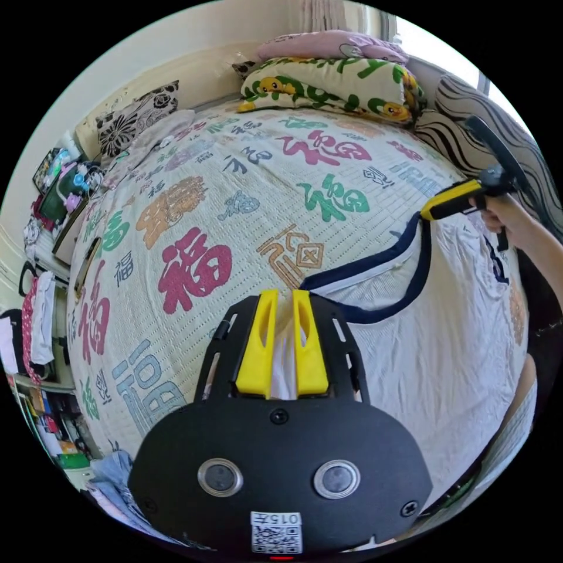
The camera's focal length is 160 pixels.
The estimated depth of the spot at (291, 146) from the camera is 10.8 in.
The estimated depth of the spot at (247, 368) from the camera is 2.6 in.
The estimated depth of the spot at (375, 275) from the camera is 6.6 in.
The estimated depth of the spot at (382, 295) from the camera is 6.3 in.
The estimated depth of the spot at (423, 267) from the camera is 6.5 in.
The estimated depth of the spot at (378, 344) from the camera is 5.7 in.
